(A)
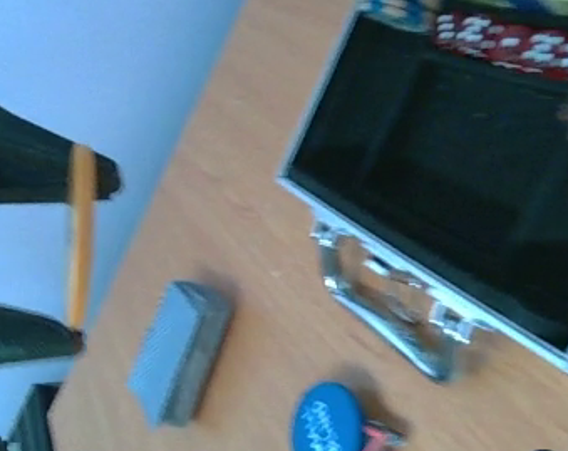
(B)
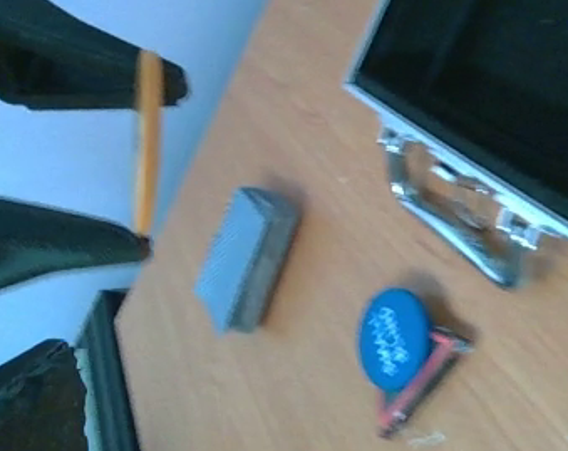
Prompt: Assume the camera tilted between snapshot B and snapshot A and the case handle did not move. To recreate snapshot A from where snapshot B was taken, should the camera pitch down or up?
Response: up

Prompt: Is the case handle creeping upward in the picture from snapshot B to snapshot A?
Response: no

